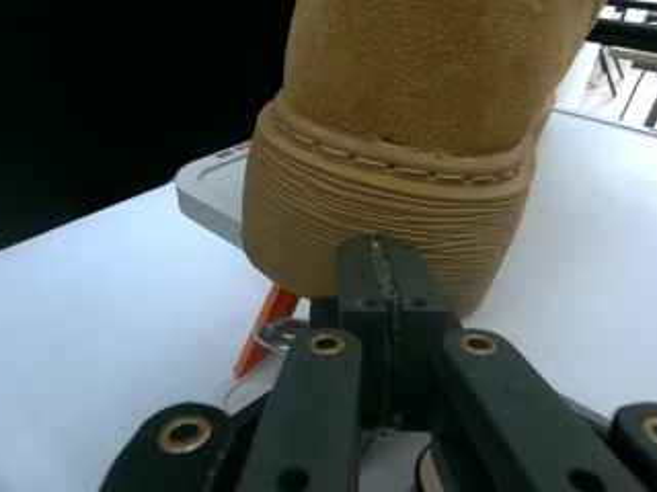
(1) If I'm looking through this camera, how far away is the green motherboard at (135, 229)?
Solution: not in the image
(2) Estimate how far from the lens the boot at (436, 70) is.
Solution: 0.115 m
